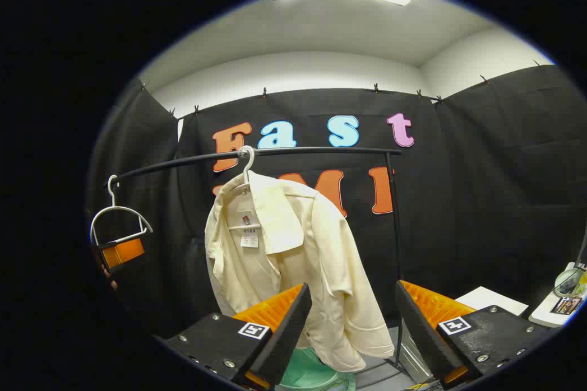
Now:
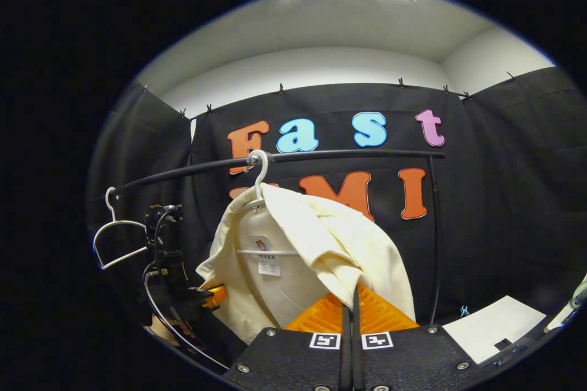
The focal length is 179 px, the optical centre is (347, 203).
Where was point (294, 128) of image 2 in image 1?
[274, 130]
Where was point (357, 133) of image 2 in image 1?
[332, 134]
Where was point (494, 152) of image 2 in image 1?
[462, 151]
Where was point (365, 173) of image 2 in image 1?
[338, 171]
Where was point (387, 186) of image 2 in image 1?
[359, 184]
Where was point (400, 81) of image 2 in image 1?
[375, 86]
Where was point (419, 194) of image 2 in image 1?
[388, 191]
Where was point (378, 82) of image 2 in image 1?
[354, 87]
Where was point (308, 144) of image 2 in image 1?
[286, 145]
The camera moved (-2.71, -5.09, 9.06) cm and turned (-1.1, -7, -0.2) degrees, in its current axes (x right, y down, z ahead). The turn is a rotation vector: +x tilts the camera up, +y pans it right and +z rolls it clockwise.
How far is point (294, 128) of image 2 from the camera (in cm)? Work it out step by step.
Same point in image 1: (274, 130)
Lens distortion: too large to triangulate
Estimated depth ≈ 97.7 cm
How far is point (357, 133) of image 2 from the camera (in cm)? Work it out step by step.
Same point in image 1: (332, 134)
Lens distortion: too large to triangulate
Estimated depth ≈ 96.4 cm
